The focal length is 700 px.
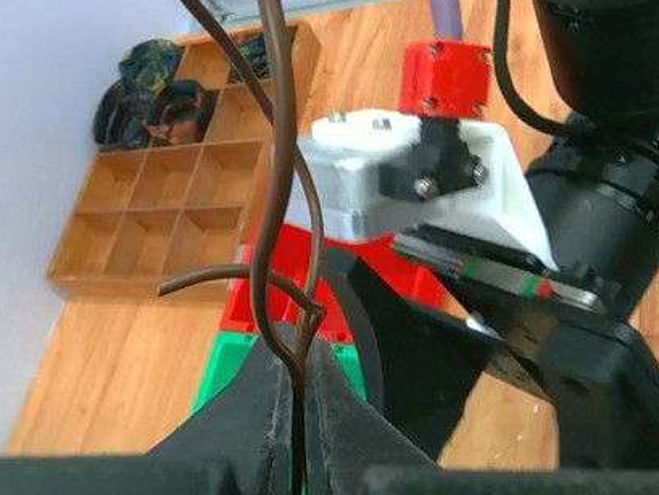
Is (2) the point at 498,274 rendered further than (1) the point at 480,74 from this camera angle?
Yes

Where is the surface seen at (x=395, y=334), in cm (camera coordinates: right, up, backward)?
(2.5, -3.4, -27.0)

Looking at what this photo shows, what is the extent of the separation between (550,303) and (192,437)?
13.4 cm

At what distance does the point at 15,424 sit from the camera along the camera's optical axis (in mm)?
772

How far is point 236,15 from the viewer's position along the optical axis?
1037 mm

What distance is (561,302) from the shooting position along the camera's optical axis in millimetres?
194

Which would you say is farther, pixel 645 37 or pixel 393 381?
pixel 393 381

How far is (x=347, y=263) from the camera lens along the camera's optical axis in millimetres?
256

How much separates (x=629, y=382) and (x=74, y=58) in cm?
82.0

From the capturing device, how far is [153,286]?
0.736m

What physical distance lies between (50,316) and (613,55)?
756 millimetres

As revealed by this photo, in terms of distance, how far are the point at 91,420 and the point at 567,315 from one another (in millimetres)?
649

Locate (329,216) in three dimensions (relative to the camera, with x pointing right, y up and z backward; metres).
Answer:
(0.000, 0.009, -0.201)

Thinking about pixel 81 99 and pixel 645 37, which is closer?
pixel 645 37

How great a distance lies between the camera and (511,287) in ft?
0.677

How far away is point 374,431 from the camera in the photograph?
9.1cm

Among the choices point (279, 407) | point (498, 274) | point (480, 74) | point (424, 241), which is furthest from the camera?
point (424, 241)

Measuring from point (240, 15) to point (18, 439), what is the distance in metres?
0.661

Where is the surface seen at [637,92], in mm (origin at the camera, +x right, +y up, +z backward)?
(94, 47, -217)

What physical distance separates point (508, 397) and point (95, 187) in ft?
1.851

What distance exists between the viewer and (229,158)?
2.613ft

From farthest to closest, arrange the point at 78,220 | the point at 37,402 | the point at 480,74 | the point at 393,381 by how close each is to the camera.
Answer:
the point at 78,220 > the point at 37,402 > the point at 393,381 > the point at 480,74

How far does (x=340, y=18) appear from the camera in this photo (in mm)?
871
